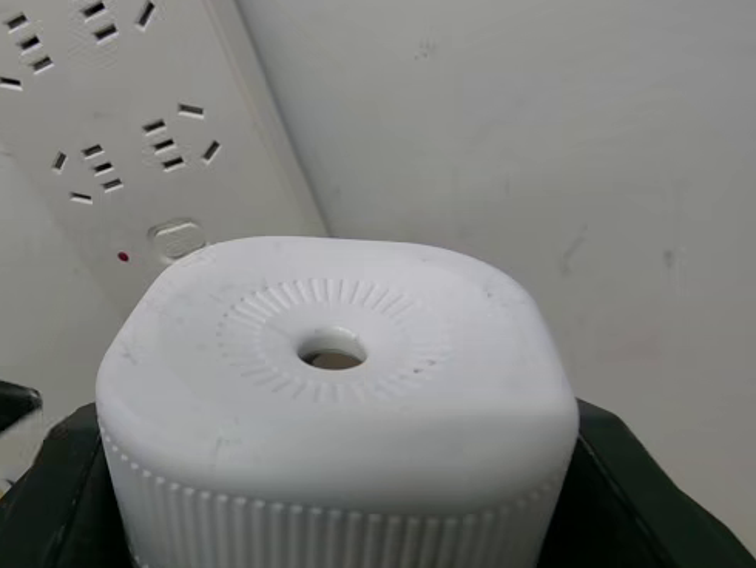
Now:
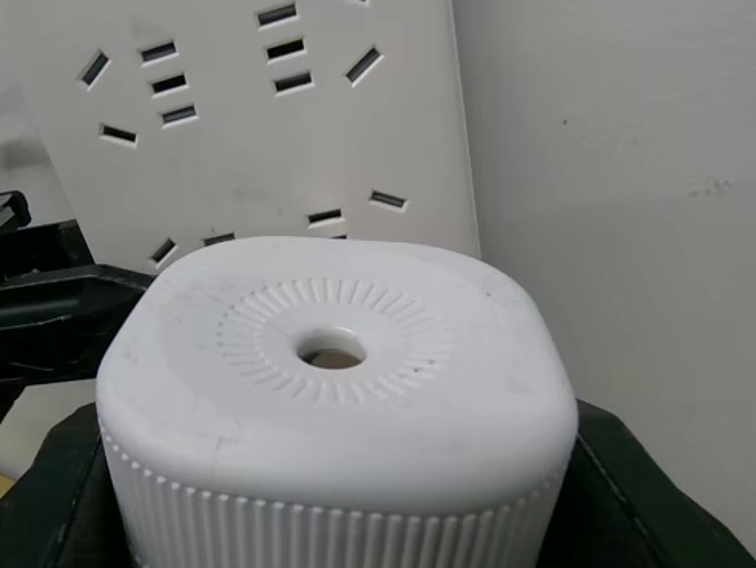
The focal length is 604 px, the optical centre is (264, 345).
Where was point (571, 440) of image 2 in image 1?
on the gripper
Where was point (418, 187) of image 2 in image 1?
[223, 87]
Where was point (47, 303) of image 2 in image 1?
moved
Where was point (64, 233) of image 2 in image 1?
moved
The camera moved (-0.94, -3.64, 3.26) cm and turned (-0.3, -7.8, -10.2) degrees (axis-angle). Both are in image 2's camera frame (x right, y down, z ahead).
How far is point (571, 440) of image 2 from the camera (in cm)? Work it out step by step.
Match in image 1: it moves with the camera, so can't triangulate
Depth ≈ 6.4 cm
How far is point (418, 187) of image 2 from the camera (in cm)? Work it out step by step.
Match in image 1: (223, 87)
Lens distortion: small
Corrected for the turn = (223, 87) rotated by (0.3, 7.8, 10.2) degrees = (352, 86)
Shift in y = 86 - 187 = -101 px
Pixels from centre = 86 - 345 = -259 px
Depth = (focal length × move down - pixels from centre × move ahead) / shift = (604 × (-3.64) - (-259) × 3.26) / (-101) = (-2198.56 - (-844.34)) / (-101) = -1354.22 / (-101) = 13.4 cm
